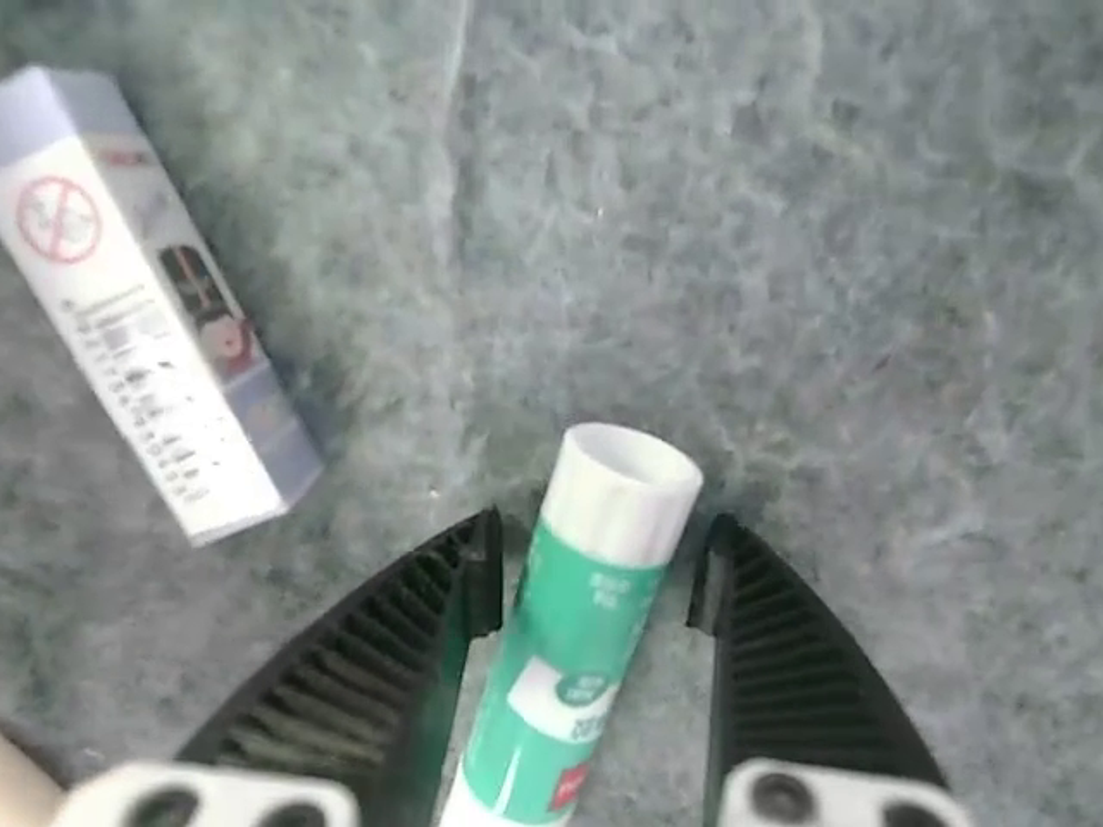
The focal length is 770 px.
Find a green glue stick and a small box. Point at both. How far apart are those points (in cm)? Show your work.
Green glue stick: pixel (585, 662), depth ≈ 11.6 cm
Small box: pixel (147, 302), depth ≈ 10.2 cm
Gap in the image plane ≈ 7.7 cm
Depth gap = 11.6 - 10.2 = 1.4 cm
Distance = sqrt(gap in the image plane^2 + depth gap^2) = sqrt(7.7^2 + 1.4^2) = 7.8 cm
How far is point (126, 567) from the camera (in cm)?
12.8
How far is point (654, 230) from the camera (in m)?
0.112
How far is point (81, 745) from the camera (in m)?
0.139
